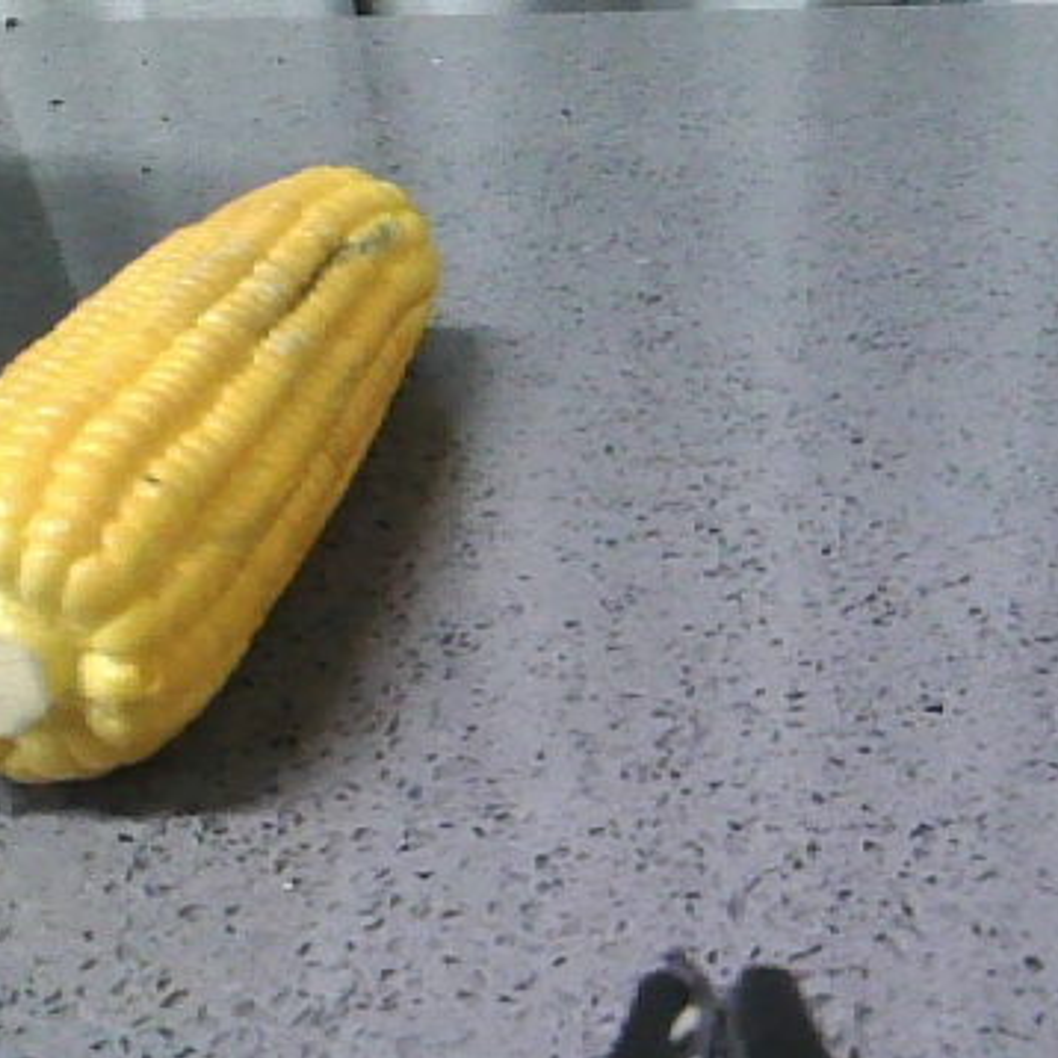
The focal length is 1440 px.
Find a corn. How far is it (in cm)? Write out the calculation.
Location: (146, 477)
Opposite edges: (38, 340), (285, 586)
Span in pixels = sqrt((285 - 38)^2 + (586 - 340)^2) = 349 px
Actual span ≈ 4.8 cm
Depth = focal length * actual span / span in pixels = 1440 * 4.8 / 349 = 19.8 cm
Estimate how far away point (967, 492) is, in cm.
26.2
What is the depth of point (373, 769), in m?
0.203
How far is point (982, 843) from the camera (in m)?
0.190
